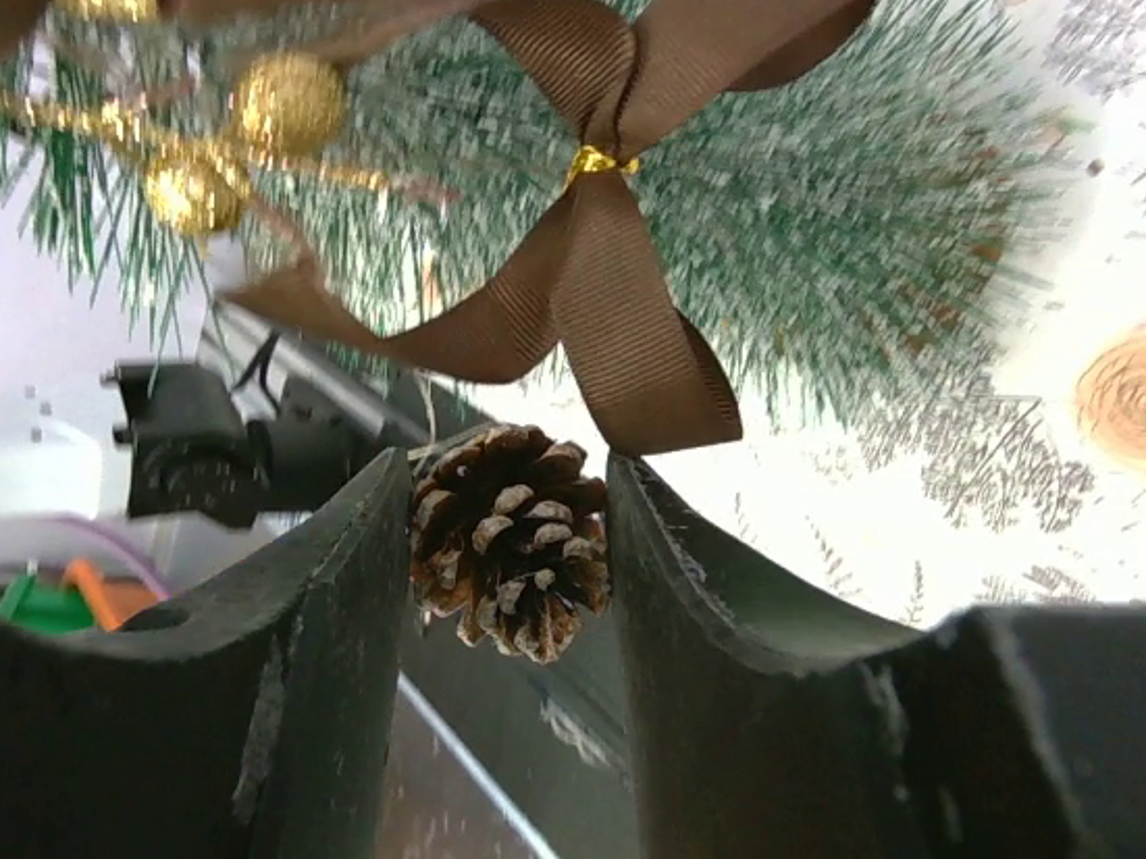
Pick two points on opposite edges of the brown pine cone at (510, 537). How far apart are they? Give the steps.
Physical size ≈ 3.9 cm
Edges: (510, 427), (510, 654)
Size in the image = 654 − 427 = 227 px
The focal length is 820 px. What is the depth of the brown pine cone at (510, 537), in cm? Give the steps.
Distance = focal length × physical size / size in the image = 820 × 3.9 / 227 = 14.1 cm
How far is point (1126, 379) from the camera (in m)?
0.23
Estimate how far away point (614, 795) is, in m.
0.07
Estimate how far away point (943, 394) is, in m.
0.27
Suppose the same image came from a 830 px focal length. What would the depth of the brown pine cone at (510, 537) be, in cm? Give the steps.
Distance = focal length × physical size / size in the image = 830 × 3.9 / 227 = 14.3 cm
